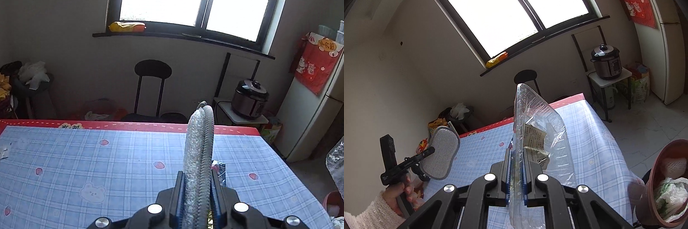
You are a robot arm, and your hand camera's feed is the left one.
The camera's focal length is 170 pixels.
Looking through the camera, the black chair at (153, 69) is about 102 centimeters away.
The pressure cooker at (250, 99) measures 26 centimeters across.
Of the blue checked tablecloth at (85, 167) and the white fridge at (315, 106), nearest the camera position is the blue checked tablecloth.
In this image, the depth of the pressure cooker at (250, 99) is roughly 124 centimeters.
